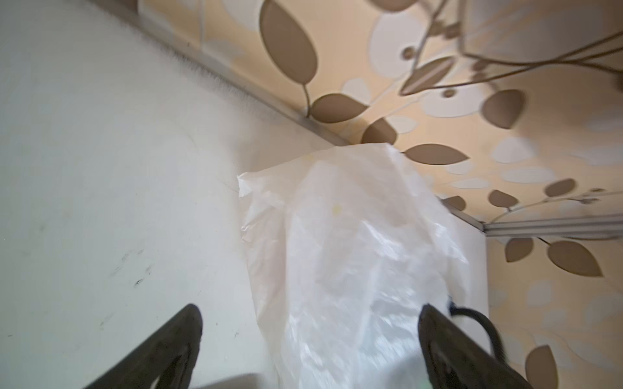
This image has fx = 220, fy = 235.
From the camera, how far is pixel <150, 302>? 239mm
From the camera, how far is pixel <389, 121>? 380mm
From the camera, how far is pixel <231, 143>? 315mm
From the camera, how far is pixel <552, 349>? 521mm
